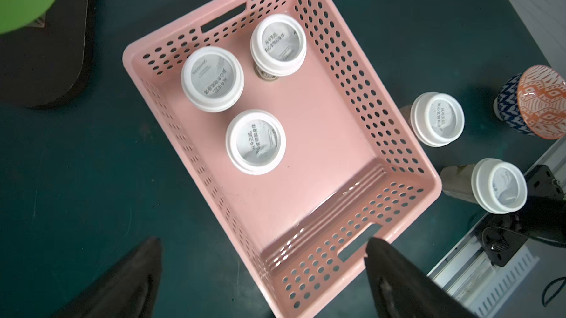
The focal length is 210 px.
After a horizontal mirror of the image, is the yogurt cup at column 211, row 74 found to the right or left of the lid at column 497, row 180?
Right.
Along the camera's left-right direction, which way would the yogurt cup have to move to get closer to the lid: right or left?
Right.
